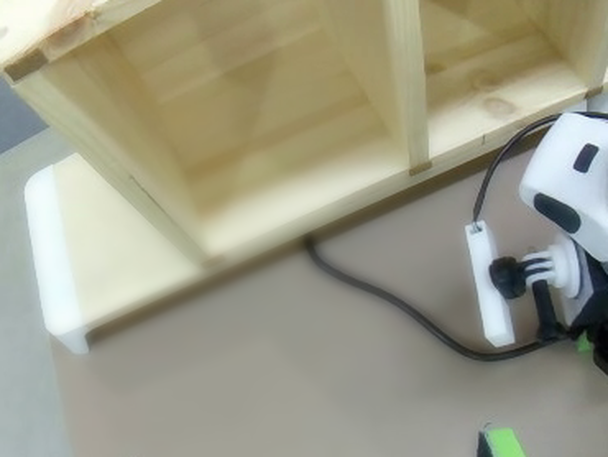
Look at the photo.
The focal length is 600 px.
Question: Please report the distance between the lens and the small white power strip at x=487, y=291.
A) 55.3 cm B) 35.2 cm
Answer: B

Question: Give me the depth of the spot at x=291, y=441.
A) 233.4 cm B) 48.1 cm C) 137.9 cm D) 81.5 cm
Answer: B

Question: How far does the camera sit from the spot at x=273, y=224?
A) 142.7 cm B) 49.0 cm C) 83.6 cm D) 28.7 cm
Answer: B

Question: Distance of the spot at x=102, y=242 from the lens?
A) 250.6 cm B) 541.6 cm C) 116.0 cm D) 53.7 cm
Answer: D

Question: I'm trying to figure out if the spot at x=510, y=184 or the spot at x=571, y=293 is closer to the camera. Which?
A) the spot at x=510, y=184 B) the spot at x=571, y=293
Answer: B

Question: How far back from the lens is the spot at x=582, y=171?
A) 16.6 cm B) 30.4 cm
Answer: B

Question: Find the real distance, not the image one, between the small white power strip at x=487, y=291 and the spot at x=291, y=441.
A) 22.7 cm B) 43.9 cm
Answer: A

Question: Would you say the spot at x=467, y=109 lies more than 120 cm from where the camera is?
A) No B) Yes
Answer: A

